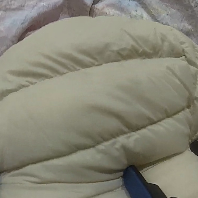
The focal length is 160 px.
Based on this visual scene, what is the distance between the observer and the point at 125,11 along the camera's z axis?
0.825ft

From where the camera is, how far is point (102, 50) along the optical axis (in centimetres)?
10.5

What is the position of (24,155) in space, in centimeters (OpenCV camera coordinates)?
(-4.2, 3.2, 8.1)

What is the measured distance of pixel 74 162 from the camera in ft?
0.282

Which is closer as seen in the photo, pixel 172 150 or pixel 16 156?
pixel 16 156

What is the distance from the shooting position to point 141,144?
99 mm

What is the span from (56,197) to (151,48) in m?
0.122

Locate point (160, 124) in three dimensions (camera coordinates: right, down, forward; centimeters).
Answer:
(4.3, 1.6, 10.5)

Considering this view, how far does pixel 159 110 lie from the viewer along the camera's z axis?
0.339ft

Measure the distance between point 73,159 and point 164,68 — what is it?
0.289 ft

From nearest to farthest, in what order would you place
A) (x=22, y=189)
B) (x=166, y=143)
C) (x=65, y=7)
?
(x=22, y=189) → (x=166, y=143) → (x=65, y=7)

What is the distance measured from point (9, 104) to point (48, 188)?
0.056 m

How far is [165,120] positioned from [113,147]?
4.3cm

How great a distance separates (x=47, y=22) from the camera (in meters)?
0.228

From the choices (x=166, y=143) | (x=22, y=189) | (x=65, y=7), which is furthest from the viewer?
(x=65, y=7)

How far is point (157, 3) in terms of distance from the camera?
0.851 ft

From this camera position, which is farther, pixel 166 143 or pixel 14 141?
pixel 166 143

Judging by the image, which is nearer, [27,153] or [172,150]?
[27,153]

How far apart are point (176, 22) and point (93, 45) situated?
0.870 feet

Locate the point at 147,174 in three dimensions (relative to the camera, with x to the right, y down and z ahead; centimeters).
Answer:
(3.9, 5.4, 10.8)

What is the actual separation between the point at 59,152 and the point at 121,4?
26.7 centimetres

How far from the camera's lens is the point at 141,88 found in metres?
0.098

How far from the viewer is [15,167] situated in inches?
3.26
